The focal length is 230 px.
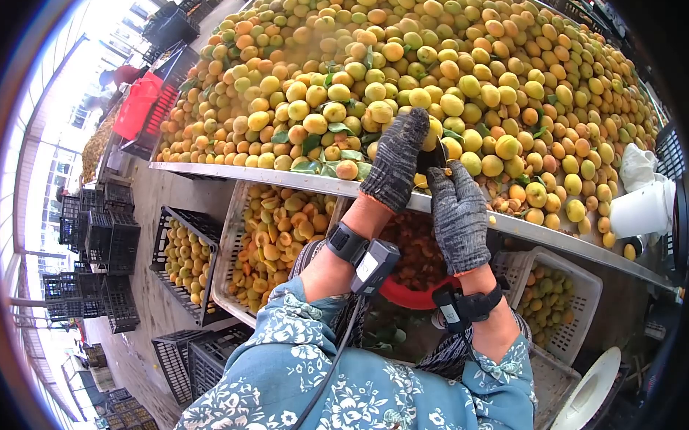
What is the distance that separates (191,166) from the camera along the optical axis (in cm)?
49.0

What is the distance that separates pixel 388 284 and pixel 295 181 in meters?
0.334

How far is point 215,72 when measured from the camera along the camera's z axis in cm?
49.0

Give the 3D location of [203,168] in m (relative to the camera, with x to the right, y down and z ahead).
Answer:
(-0.344, -0.120, 0.474)

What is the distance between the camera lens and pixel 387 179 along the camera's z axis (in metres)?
0.239

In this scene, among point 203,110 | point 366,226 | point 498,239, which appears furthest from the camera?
point 498,239

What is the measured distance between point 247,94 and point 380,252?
503 mm

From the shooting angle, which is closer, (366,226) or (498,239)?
(366,226)

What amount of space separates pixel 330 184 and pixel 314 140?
0.109 metres

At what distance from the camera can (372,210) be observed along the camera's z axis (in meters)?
0.260

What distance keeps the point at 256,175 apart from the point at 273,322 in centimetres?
28.5

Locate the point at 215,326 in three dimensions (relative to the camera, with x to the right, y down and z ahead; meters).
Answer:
(-0.660, 0.556, 0.910)

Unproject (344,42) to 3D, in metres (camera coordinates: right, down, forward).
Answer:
(0.000, -0.415, 0.425)

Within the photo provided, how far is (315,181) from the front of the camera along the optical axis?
1.249ft

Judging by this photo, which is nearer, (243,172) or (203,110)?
(243,172)

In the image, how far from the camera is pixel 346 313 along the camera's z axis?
1.191ft

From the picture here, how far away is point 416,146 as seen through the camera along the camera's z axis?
0.232m

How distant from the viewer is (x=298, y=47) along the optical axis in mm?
490

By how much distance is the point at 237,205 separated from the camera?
664 mm

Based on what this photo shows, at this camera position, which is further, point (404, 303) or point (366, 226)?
point (404, 303)

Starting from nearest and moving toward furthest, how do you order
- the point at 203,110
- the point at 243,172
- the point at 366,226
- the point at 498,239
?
the point at 366,226 → the point at 243,172 → the point at 203,110 → the point at 498,239

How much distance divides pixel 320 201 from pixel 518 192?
0.500 meters

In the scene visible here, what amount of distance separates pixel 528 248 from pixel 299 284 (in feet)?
2.461
